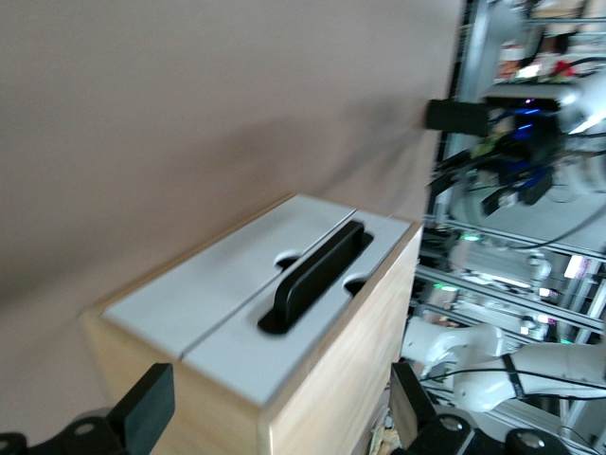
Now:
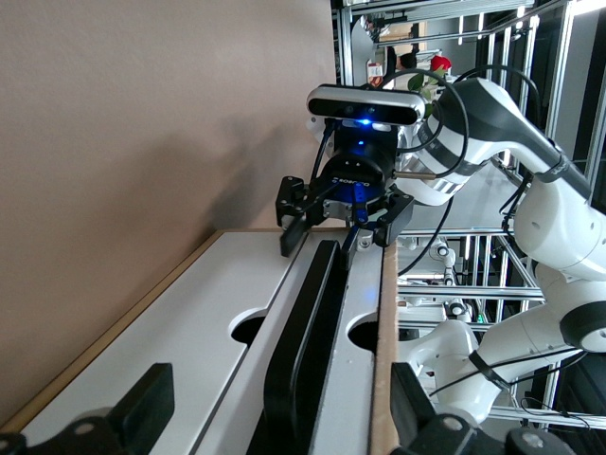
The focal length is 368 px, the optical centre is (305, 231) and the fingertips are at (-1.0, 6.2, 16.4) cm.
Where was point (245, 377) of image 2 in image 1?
[273, 286]
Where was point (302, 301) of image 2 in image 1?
[318, 252]
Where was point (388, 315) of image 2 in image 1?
[375, 278]
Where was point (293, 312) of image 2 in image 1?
[309, 257]
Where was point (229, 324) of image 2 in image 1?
[276, 255]
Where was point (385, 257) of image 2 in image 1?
[399, 243]
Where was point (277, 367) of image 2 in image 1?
[286, 281]
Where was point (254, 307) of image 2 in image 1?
[295, 249]
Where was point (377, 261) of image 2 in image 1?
[391, 244]
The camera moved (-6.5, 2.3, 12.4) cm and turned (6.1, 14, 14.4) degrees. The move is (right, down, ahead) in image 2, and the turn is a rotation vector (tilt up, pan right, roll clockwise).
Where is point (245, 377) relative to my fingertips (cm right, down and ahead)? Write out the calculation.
Match in image 1: (273, 286)
Lens distortion: small
Without the rotation = (273, 286) rotated by (-6.1, -14, -14.4) degrees = (199, 349)
Disparity in x = 199 - 245 = -46 px
Pixels from centre = 199 - 305 = -106 px
Depth = (focal length * move right - pixels from centre * move ahead) / disparity = (368 * (-6.5) - (-106) * 12.4) / (-46) = (-2392 - (-1314.4)) / (-46) = -1077.6 / (-46) = 23.4 cm
Right of the camera = (x - centre x) * depth / focal length = (245 - 305) * 23.4 / 368 = -3.8 cm
Down from the camera = (y - centre y) * depth / focal length = (377 - 231) * 23.4 / 368 = 9.3 cm
Offset = (right, down, depth) - fingertips = (-3.8, 9.3, 23.4) - (-1.0, 6.2, 16.4) = (-2.8, 3.1, 7.0) cm
Between the fingers? no
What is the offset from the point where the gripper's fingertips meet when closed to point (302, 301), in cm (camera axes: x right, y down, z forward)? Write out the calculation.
Match in image 1: (318, 252)
Lens distortion: small
Without the rotation = (318, 252) rotated by (-6.1, -14, -14.4) degrees = (238, 300)
Disparity in x = 238 - 302 = -64 px
Pixels from centre = 238 - 305 = -67 px
Depth = (focal length * move right - pixels from centre * move ahead) / disparity = (368 * (-6.5) - (-67) * 12.4) / (-64) = (-2392 - (-830.8)) / (-64) = -1561.2 / (-64) = 24.4 cm
Right of the camera = (x - centre x) * depth / focal length = (302 - 305) * 24.4 / 368 = -0.2 cm
Down from the camera = (y - centre y) * depth / focal length = (301 - 231) * 24.4 / 368 = 4.6 cm
Offset = (right, down, depth) - fingertips = (-0.2, 4.6, 24.4) - (-1.0, 6.2, 16.4) = (0.8, -1.6, 8.0) cm
Between the fingers? no
